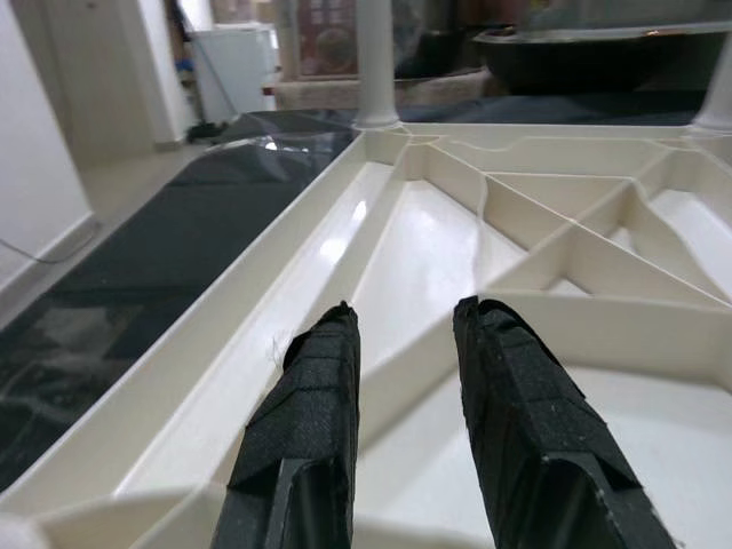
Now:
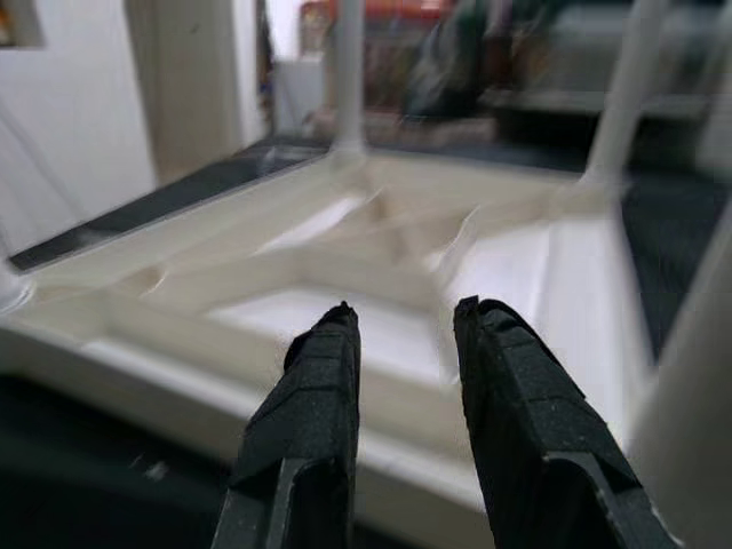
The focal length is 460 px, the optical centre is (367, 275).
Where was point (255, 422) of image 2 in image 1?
on the gripper
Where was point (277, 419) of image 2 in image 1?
on the gripper
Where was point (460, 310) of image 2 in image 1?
on the gripper
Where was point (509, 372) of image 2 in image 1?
on the gripper
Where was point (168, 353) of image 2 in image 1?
out of view
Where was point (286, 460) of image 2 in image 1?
on the gripper
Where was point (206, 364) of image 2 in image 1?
out of view
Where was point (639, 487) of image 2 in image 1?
on the gripper
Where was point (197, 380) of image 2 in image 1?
out of view
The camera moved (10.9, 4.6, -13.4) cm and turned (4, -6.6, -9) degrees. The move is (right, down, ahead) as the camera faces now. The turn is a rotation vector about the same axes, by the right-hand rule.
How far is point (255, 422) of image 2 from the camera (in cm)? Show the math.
Same point in image 1: it moves with the camera, so can't triangulate
Depth ≈ 6.6 cm
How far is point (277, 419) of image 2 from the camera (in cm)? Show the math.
Same point in image 1: it moves with the camera, so can't triangulate
Depth ≈ 6.6 cm
